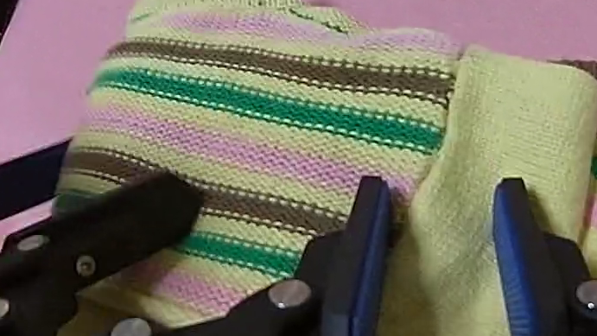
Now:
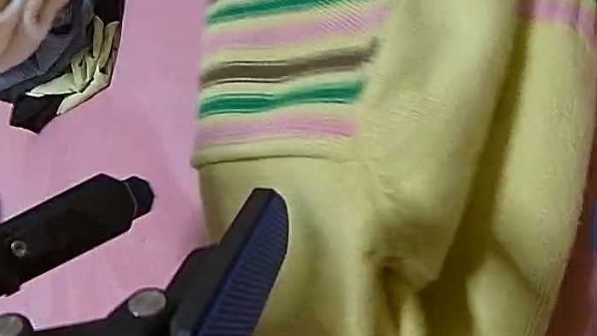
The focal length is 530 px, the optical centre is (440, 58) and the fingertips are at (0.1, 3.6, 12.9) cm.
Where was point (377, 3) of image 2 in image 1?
[378, 153]
